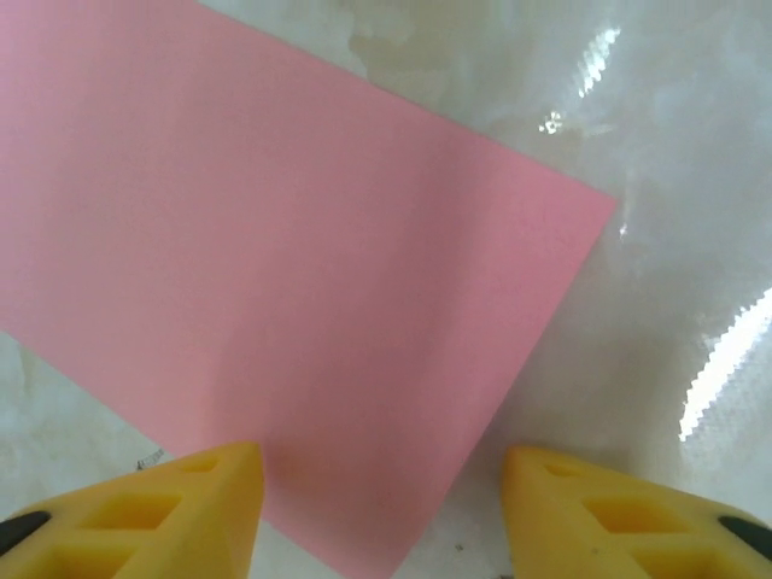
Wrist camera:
### Side of the paper at (256, 247) with respect to the end effector: left or right?
Left.

### wrist cam says up or down from the gripper axis for the paper at (256, 247)?
Up.

